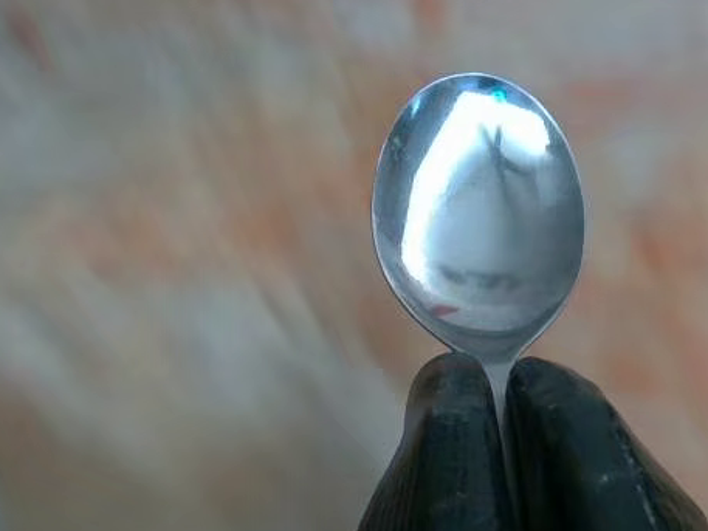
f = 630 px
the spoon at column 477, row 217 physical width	4.2 centimetres
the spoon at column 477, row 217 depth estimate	12.0 centimetres
